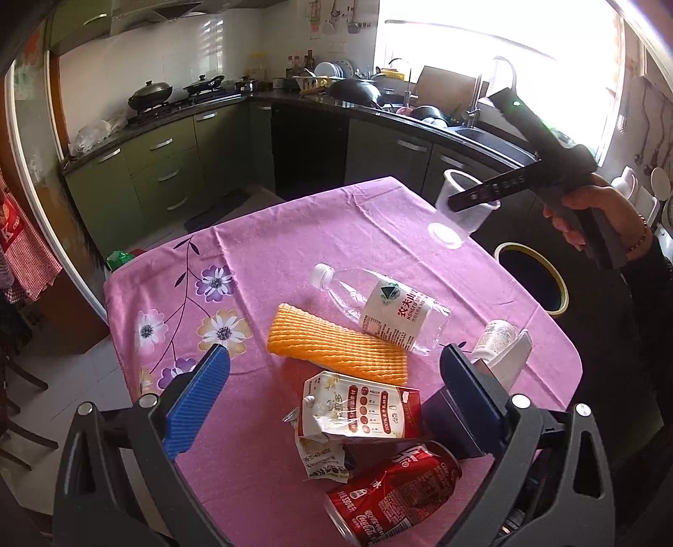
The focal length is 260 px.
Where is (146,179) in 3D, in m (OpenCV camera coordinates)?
(-1.116, -0.575, 1.157)

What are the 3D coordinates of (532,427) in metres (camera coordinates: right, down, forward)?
(0.059, 0.045, 0.050)

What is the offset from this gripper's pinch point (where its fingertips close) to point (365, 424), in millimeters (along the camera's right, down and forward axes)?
(24, 81, 47)

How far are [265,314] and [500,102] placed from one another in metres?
0.358

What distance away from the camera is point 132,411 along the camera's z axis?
2.20 inches

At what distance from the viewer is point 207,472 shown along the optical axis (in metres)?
0.178

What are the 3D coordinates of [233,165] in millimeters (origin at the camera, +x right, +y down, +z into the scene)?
(-692, -756, 1571)

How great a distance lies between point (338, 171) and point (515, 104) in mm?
1097

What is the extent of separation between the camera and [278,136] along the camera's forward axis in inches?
52.99

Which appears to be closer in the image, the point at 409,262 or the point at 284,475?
the point at 284,475

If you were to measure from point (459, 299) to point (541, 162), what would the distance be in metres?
0.238

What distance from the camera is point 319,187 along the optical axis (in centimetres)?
134.4

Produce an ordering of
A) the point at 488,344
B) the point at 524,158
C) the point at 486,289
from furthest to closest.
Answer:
the point at 524,158
the point at 486,289
the point at 488,344

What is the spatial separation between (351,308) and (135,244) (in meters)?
1.669

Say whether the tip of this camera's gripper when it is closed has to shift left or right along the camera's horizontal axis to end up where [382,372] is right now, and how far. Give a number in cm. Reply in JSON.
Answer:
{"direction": "right", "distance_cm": 4.5}

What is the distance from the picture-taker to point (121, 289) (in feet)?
0.998

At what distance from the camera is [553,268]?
19.24 inches

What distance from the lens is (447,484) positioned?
145mm

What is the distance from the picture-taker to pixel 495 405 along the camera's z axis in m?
0.065

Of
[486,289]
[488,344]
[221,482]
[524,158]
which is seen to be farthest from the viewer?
[524,158]

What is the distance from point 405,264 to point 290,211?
21.5 cm

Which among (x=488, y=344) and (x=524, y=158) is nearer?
(x=488, y=344)

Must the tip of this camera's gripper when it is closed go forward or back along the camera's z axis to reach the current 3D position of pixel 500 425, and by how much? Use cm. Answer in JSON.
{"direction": "back", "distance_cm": 7.2}

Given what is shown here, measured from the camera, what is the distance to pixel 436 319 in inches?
10.03

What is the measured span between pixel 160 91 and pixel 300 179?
1.131m

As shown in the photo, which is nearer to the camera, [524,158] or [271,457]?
[271,457]

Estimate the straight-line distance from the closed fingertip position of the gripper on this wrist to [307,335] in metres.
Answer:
0.092
